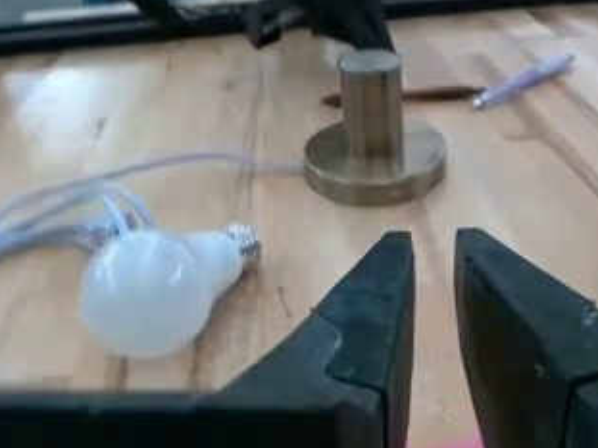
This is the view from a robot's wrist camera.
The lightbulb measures 67 mm across.
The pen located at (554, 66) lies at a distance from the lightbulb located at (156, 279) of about 407 mm.
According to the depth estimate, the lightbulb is 271 mm from the camera.
